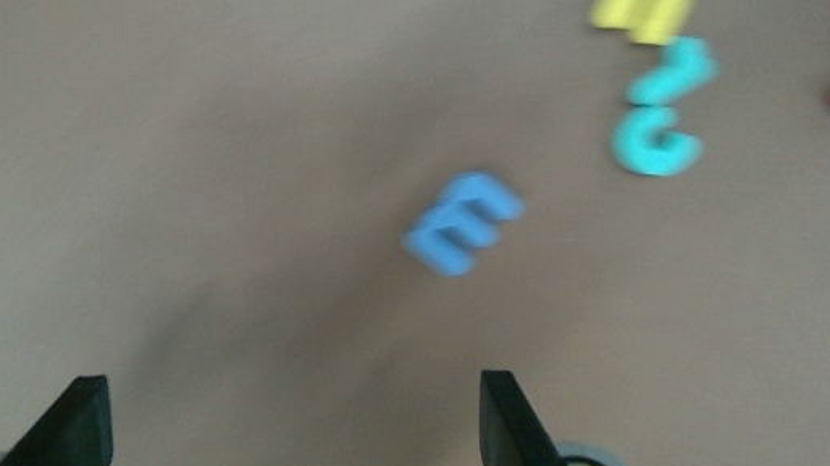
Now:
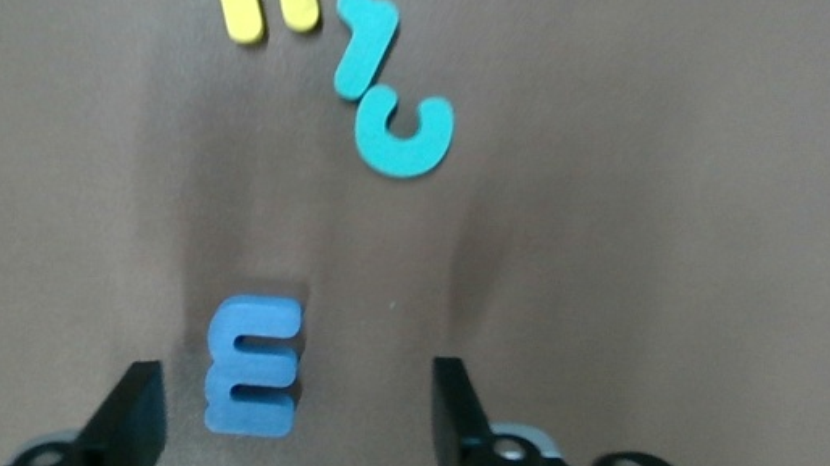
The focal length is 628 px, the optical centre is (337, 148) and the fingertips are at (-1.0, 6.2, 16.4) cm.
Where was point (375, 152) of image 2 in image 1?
[619, 141]
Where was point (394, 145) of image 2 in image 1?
[636, 146]
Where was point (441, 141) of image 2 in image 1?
[673, 163]
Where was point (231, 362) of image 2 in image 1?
[452, 211]
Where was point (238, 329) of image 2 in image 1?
[472, 194]
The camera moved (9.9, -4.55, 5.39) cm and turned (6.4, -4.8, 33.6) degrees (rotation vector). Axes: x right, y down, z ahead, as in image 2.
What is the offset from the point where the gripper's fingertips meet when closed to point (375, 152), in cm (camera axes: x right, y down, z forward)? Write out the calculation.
Match in image 1: (619, 141)
Lens distortion: small
Corrected for the turn = (619, 141) rotated by (-6.4, 4.8, -33.6) degrees = (646, 33)
Disparity in x = 646 − 375 = 271 px
Pixels from centre = 646 − 337 = 309 px
Depth = (focal length × move right − pixels from centre × move ahead) / disparity = (628 × 9.9 − 309 × 5.39) / 271 = (6217.2 − 1665.51) / 271 = 4551.69 / 271 = 16.8 cm
Right of the camera = (x − centre x) × depth / focal length = (375 − 337) × 16.8 / 628 = 1.0 cm
Down from the camera = (y − centre y) × depth / focal length = (152 − 148) × 16.8 / 628 = 0.1 cm
From the fingertips = (right, down, depth) − fingertips = (1.0, 0.1, 16.8) − (-1.0, 6.2, 16.4) = (2.0, -6.1, 0.4) cm
If I closed now, would that point be between the fingertips? no
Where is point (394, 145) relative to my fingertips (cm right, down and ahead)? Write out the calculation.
Match in image 1: (636, 146)
Lens distortion: small
Corrected for the turn = (636, 146) rotated by (-6.4, 4.8, -33.6) degrees = (664, 27)
Disparity in x = 664 − 394 = 270 px
Pixels from centre = 664 − 337 = 327 px
Depth = (focal length × move right − pixels from centre × move ahead) / disparity = (628 × 9.9 − 327 × 5.39) / 270 = (6217.2 − 1762.53) / 270 = 4454.67 / 270 = 16.5 cm
Right of the camera = (x − centre x) × depth / focal length = (394 − 337) × 16.5 / 628 = 1.5 cm
Down from the camera = (y − centre y) × depth / focal length = (145 − 148) × 16.5 / 628 = -0.1 cm
From the fingertips = (right, down, depth) − fingertips = (1.5, -0.1, 16.5) − (-1.0, 6.2, 16.4) = (2.5, -6.3, 0.1) cm
If I closed now, would that point be between the fingertips? no
